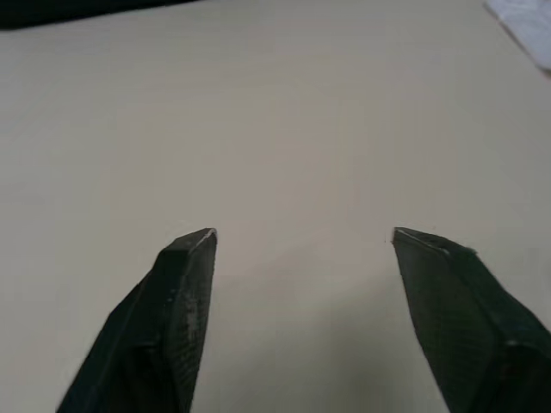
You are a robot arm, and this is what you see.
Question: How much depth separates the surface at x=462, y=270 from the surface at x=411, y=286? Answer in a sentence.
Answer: Depth-wise, the surface at x=411, y=286 exceeds the surface at x=462, y=270 by 0.020 metres.

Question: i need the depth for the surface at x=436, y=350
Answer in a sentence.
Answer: Relative to the camera, the surface at x=436, y=350 sits at a depth of 0.074 metres.

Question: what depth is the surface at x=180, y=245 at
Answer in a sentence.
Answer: The surface at x=180, y=245 appears at a camera distance of 0.077 metres.

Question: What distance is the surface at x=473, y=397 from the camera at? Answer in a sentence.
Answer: Seen from the camera, the surface at x=473, y=397 lies at a depth of 0.061 metres.

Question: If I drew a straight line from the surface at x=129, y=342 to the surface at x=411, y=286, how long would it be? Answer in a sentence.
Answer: Between the surface at x=129, y=342 and the surface at x=411, y=286, the distance is 0.067 metres.

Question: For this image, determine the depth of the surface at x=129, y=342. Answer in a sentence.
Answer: Measured from the camera, the surface at x=129, y=342 is 0.055 metres away.

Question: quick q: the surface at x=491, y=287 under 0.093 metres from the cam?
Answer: Yes.

